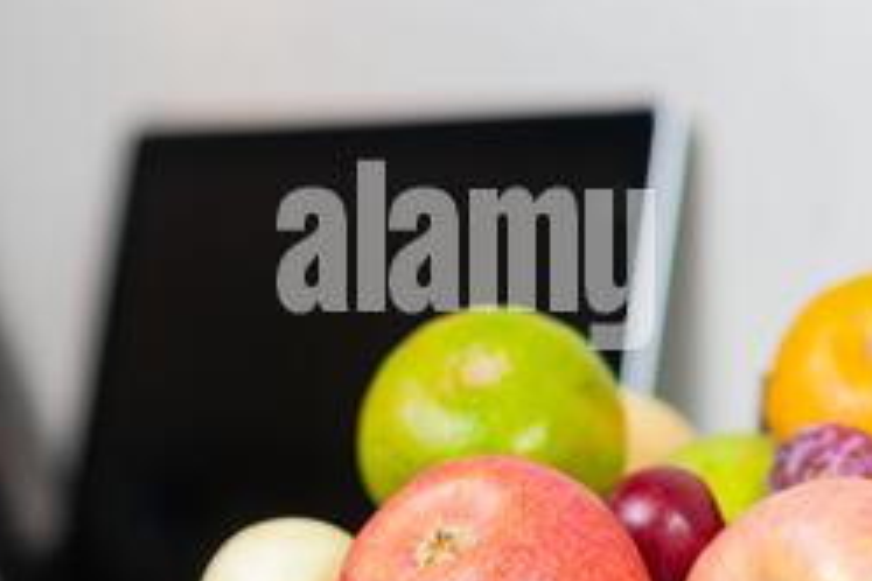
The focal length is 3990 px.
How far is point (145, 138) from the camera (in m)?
1.690
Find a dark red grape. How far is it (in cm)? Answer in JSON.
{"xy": [667, 523], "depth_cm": 100.9}
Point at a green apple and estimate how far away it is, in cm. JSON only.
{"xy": [492, 400], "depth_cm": 107.2}
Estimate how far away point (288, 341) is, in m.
1.586
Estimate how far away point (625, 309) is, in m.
1.394
